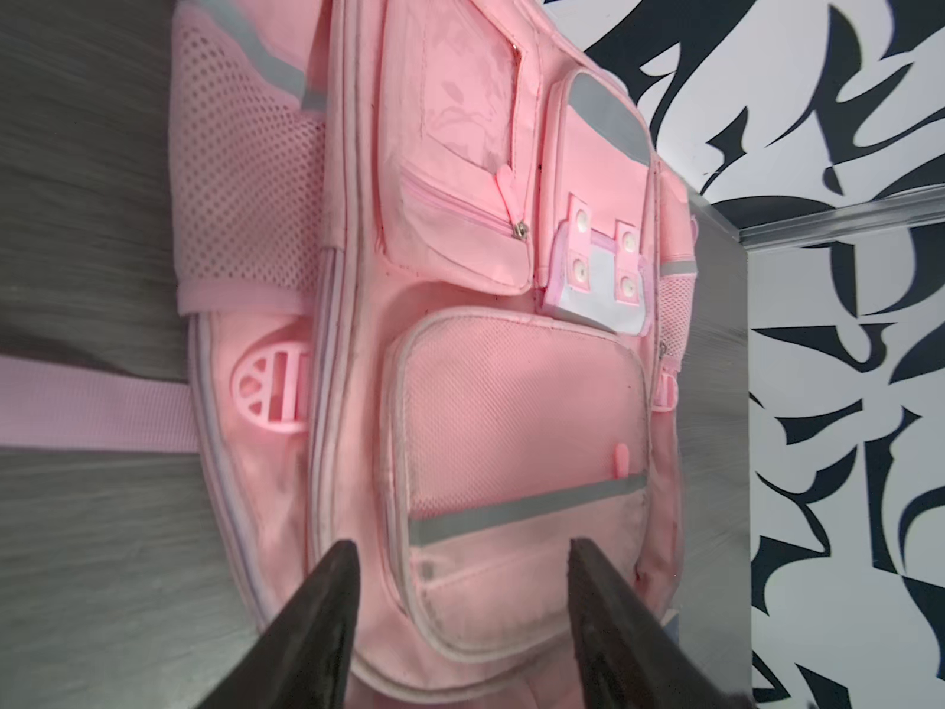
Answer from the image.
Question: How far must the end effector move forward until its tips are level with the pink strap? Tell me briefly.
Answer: Estimated 54mm.

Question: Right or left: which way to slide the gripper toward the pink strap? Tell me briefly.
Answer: Left, that's it.

